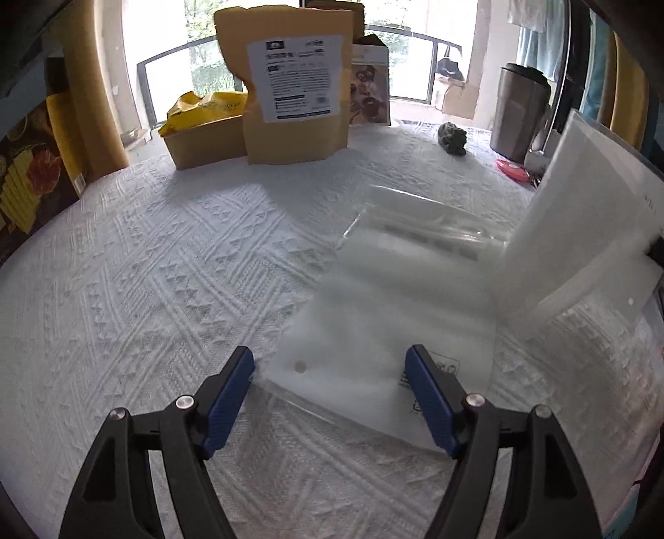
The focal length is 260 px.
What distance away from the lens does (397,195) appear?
21.1cm

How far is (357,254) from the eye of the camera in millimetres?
166

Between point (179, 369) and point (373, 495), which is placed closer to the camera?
point (373, 495)

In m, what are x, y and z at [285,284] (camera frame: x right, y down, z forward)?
(-0.026, 0.001, 0.152)

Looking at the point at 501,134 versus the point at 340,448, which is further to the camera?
the point at 501,134

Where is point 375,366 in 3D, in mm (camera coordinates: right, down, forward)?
(23, 41, 120)

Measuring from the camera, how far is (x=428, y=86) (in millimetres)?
1524

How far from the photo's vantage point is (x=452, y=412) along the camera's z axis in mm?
66

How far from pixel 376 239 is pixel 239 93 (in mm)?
287

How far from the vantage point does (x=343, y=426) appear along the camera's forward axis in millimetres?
102

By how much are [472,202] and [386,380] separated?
193 millimetres

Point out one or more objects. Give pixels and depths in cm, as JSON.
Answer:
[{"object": "yellow bag", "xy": [196, 114], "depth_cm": 23.0}, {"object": "brown paper pouch", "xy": [291, 83], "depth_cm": 19.1}]

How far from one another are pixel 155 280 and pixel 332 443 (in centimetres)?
15.8

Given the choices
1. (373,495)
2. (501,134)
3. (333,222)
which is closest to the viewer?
(373,495)

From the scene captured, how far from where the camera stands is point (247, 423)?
10.2cm

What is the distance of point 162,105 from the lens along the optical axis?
4.418 ft

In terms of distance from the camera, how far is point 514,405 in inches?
3.89

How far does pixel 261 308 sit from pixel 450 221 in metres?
0.16
